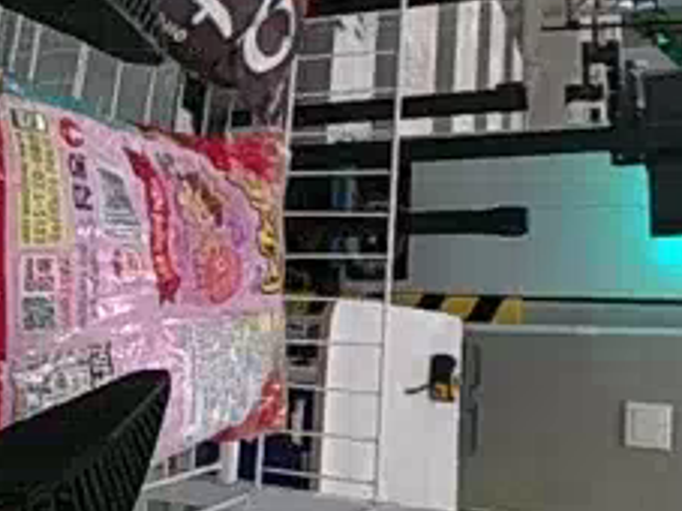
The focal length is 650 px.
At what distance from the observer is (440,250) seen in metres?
2.092

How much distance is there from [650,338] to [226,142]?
1.740 m

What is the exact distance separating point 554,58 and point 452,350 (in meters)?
6.749

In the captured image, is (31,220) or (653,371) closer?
(31,220)

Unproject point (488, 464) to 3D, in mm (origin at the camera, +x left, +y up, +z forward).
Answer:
(-445, -625, 1956)

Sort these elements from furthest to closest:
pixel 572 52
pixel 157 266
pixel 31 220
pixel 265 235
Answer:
pixel 572 52
pixel 265 235
pixel 157 266
pixel 31 220

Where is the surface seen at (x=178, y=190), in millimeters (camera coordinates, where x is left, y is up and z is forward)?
(70, 29, 294)

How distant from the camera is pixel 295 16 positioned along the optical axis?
370 mm

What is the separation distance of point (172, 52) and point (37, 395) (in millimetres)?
175

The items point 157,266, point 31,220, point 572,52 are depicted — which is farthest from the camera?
point 572,52

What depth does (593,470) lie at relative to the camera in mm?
1803

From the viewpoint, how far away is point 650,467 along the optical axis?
173.3cm

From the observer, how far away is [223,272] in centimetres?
31.0

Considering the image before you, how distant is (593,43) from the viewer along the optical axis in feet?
26.676

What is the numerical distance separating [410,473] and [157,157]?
2.931ft

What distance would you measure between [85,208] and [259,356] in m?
0.131

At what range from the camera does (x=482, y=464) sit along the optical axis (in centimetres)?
196.3

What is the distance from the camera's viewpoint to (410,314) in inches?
41.76

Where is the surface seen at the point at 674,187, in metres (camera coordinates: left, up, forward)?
(-0.646, 0.130, 1.190)

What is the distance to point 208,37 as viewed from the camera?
323mm

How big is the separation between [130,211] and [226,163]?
0.099 meters

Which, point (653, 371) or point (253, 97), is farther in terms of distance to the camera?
point (653, 371)

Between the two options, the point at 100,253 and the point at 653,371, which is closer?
the point at 100,253
